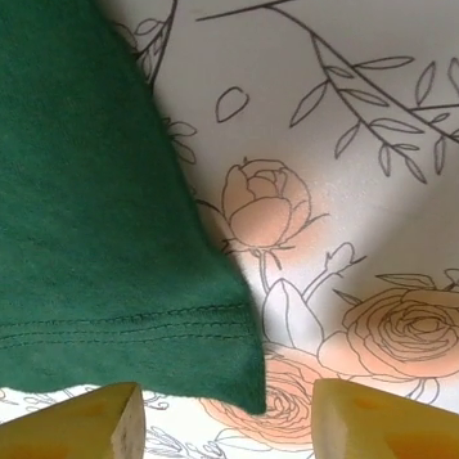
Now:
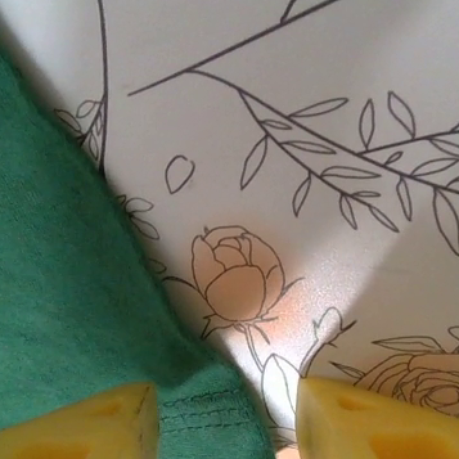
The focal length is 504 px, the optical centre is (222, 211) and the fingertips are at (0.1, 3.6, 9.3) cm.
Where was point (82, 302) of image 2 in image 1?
[104, 212]
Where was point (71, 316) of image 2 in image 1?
[88, 225]
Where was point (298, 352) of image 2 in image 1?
[306, 279]
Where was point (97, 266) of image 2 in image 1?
[127, 180]
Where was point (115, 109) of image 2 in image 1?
[178, 32]
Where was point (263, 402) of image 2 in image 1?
[262, 319]
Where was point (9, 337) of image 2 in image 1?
[16, 239]
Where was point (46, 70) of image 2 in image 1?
out of view
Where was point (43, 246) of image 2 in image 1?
[72, 153]
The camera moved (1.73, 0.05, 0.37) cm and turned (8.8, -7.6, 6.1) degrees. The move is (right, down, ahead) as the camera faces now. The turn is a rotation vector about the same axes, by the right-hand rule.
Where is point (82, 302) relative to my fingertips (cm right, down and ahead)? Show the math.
Same point in image 1: (104, 212)
Lens distortion: small
Corrected for the turn = (104, 212) rotated by (-8.8, 7.6, -6.1) degrees = (177, 298)
Parallax in x = 177 − 82 = 95 px
Pixels from centre = 177 − 222 = -45 px
Depth = (focal length × move right − pixels from centre × move ahead) ÷ parallax = (504 × 1.73 − (-45) × 0.37) ÷ 95 = (871.92 − (-16.65)) ÷ 95 = 888.57 ÷ 95 = 9.4 cm
Right of the camera = (x − centre x) × depth ÷ focal length = (82 − 222) × 9.4 ÷ 504 = -2.6 cm
Down from the camera = (y − centre y) × depth ÷ focal length = (302 − 211) × 9.4 ÷ 504 = 1.7 cm
From the fingertips = (right, down, depth) − fingertips = (-2.6, 1.7, 9.4) − (0.1, 3.6, 9.3) = (-2.7, -1.9, 0.1) cm
Would closing now pinch that exact spot? maybe
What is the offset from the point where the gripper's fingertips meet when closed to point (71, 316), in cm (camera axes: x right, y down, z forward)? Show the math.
Same point in image 1: (88, 225)
Lens distortion: small
Corrected for the turn = (88, 225) rotated by (-8.8, 7.6, -6.1) degrees = (162, 313)
Parallax in x = 162 − 71 = 91 px
Pixels from centre = 162 − 222 = -60 px
Depth = (focal length × move right − pixels from centre × move ahead) ÷ parallax = (504 × 1.73 − (-60) × 0.37) ÷ 91 = (871.92 − (-22.2)) ÷ 91 = 894.12 ÷ 91 = 9.8 cm
Right of the camera = (x − centre x) × depth ÷ focal length = (71 − 222) × 9.8 ÷ 504 = -2.9 cm
Down from the camera = (y − centre y) × depth ÷ focal length = (316 − 211) × 9.8 ÷ 504 = 2.0 cm
From the fingertips = (right, down, depth) − fingertips = (-2.9, 2.0, 9.8) − (0.1, 3.6, 9.3) = (-3.0, -1.6, 0.5) cm
Would closing now pinch that exact spot? maybe
